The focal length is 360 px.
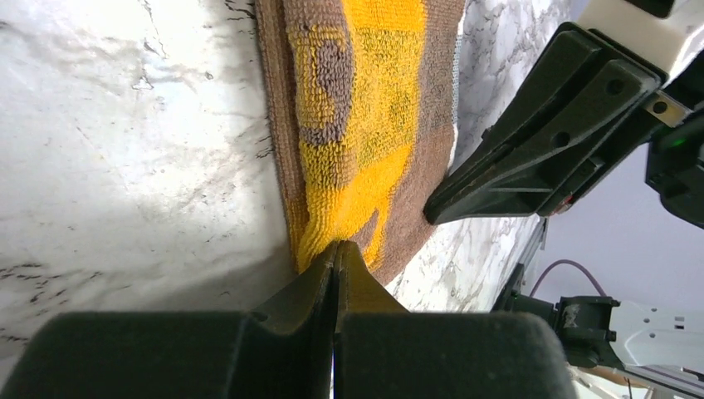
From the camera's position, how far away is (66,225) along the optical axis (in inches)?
2.99

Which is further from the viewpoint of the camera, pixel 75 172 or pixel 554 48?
pixel 554 48

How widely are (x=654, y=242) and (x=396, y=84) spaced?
0.747m

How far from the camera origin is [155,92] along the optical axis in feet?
0.282

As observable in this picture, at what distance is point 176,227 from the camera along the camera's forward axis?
9.6 centimetres

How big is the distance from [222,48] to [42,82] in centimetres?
4.2

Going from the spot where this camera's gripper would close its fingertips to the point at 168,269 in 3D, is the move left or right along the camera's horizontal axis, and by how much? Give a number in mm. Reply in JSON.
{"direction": "left", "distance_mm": 43}

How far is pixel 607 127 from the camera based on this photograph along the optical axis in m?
0.187

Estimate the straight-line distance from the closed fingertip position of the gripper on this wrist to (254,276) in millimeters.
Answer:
38

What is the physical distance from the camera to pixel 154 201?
9.0 centimetres

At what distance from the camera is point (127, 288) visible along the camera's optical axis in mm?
89

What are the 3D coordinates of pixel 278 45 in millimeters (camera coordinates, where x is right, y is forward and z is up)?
(-23, 106, 47)

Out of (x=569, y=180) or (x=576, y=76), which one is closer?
(x=576, y=76)

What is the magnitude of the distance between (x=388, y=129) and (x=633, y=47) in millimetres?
141

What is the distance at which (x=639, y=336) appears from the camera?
416mm

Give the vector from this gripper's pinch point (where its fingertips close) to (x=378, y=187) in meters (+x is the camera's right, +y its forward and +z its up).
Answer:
(0.018, 0.009, 0.026)

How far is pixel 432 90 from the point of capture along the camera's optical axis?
18.1 cm

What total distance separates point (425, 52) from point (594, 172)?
12.6cm

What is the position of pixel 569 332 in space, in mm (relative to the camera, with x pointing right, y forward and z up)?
(279, 463, -167)

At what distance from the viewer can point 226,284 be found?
0.373ft

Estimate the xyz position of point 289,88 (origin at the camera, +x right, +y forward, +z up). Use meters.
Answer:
(-0.020, 0.112, 0.036)

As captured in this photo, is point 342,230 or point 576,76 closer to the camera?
point 342,230

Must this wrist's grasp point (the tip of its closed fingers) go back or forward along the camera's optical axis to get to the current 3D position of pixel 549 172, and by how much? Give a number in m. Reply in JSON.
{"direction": "forward", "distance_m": 0.068}

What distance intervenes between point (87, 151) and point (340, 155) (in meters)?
0.069

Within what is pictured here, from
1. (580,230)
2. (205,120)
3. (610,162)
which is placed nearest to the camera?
(205,120)

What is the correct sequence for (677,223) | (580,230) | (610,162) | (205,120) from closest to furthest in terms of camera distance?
(205,120) < (610,162) < (677,223) < (580,230)

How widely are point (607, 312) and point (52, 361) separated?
561 millimetres
